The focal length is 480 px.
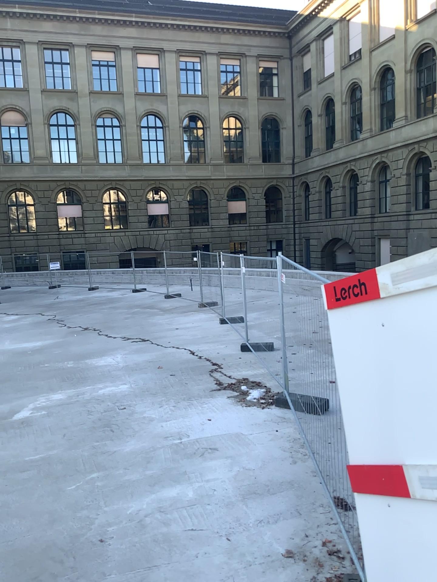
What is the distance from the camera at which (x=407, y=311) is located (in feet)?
7.16

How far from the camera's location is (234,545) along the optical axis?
3.62 m

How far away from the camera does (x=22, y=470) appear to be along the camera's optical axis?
4.73 m

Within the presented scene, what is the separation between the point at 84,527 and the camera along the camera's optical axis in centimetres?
388

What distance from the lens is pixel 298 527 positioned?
3799 millimetres

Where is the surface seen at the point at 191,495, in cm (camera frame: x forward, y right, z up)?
(426, -23, -187)

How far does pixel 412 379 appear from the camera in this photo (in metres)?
2.17

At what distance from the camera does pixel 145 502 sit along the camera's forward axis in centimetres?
418

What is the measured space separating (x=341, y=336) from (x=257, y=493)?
2.25 metres

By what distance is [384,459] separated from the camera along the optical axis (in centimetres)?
237

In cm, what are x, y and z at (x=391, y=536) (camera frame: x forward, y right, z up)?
(236, 85, -124)

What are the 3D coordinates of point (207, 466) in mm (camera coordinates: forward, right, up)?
(4742, -103, -1789)

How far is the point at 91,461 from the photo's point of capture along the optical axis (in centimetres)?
488

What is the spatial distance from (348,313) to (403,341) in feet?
1.37
